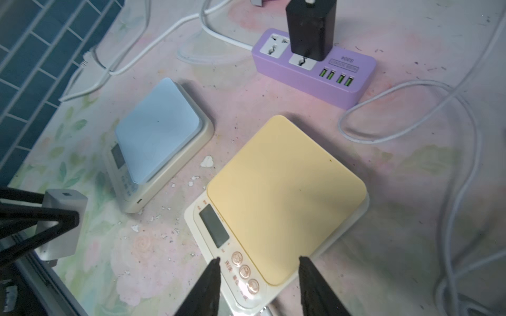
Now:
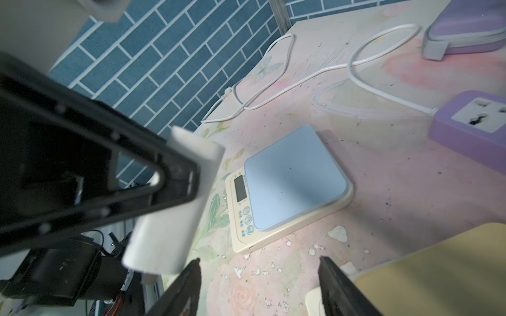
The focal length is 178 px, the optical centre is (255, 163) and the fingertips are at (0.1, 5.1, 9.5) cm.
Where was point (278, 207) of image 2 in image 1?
[152, 157]
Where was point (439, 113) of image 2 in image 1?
[253, 49]
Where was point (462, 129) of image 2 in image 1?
[264, 59]
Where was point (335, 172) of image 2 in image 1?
[191, 112]
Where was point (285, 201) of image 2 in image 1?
[157, 150]
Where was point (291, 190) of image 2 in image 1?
[161, 139]
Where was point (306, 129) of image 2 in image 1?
[166, 81]
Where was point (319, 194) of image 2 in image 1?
[181, 134]
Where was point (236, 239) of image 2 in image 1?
[123, 201]
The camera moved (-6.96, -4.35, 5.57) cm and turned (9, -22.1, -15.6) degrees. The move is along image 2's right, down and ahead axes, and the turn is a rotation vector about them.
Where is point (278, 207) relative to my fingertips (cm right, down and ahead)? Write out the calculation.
Match in image 1: (152, 157)
Lens distortion: small
Corrected for the turn = (152, 157) rotated by (-9, 22.1, 15.6) degrees = (231, 169)
Disparity in x = 231 − 278 = -47 px
Pixels from centre = 231 − 255 = -24 px
Depth = (focal length × move right − pixels from centre × move ahead) ÷ disparity = (178 × (-6.96) − (-24) × 5.57) ÷ (-47) = (-1238.88 − (-133.68)) ÷ (-47) = -1105.2 ÷ (-47) = 23.5 cm
Right of the camera ≈ 3.0 cm
Down from the camera ≈ 5.4 cm
From the fingertips = (right, down, depth) − fingertips = (3.0, 5.4, 23.5) − (0.1, 5.1, 9.5) = (2.9, 0.3, 14.0) cm
Would closing now pinch that exact spot? no
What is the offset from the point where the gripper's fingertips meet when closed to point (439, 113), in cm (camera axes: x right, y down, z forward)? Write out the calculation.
Match in image 1: (253, 49)
Lens distortion: small
Corrected for the turn = (253, 49) rotated by (-9, 22.1, 15.6) degrees = (350, 89)
Disparity in x = 350 − 439 = -89 px
Pixels from centre = 350 − 255 = 95 px
Depth = (focal length × move right − pixels from centre × move ahead) ÷ disparity = (178 × (-6.96) − 95 × 5.57) ÷ (-89) = (-1238.88 − 529.15) ÷ (-89) = -1768.03 ÷ (-89) = 19.9 cm
Right of the camera ≈ 20.6 cm
Down from the camera ≈ -5.3 cm
From the fingertips = (right, down, depth) − fingertips = (20.6, -5.3, 19.9) − (0.1, 5.1, 9.5) = (20.5, -10.4, 10.4) cm
Would closing now pinch that exact spot? no
